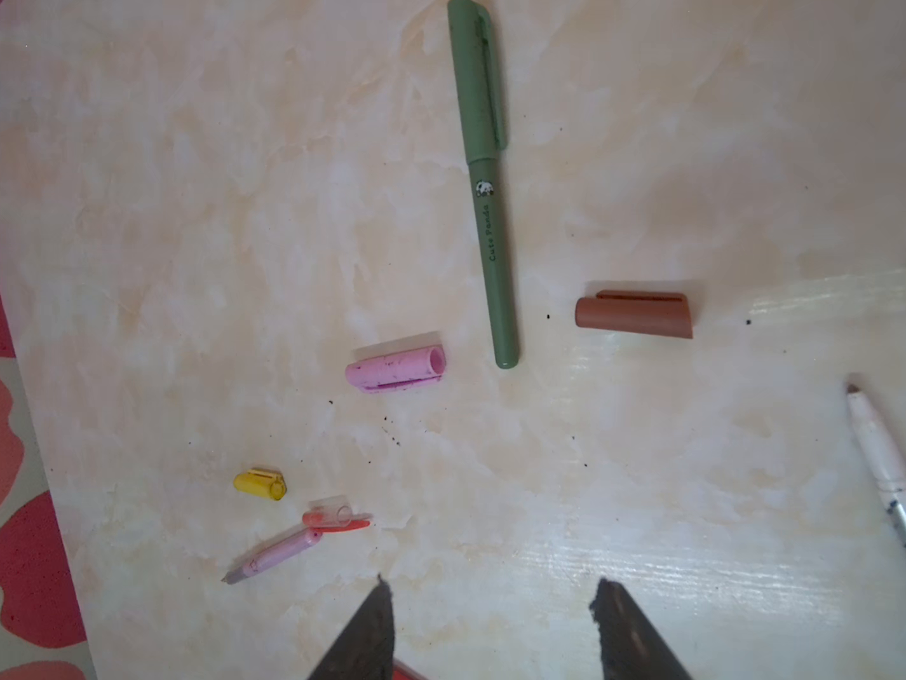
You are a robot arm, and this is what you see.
After turning the printed photo 360 degrees, which side of the brown cap @ 635,315 is the lilac cap @ 397,369 on, left or right?
[a] left
[b] right
Answer:
a
Reading this photo left to right like a line of text, which comes first, the lilac cap @ 397,369 or the brown cap @ 635,315?
[a] the brown cap
[b] the lilac cap
Answer:
b
